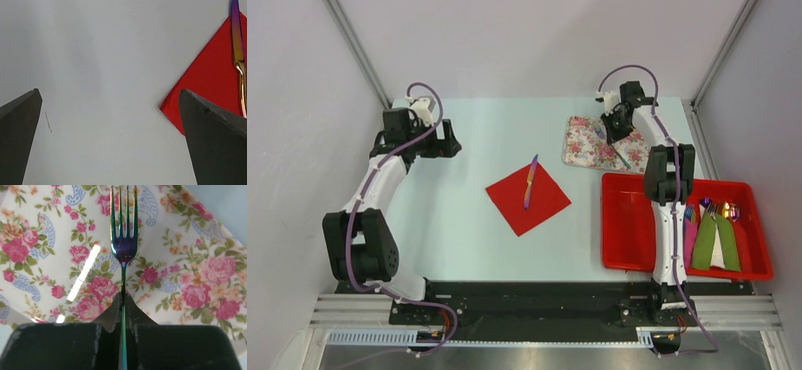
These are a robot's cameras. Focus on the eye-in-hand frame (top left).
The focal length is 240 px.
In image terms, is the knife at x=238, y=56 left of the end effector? No.
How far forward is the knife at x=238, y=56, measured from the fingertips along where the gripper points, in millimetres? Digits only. 155
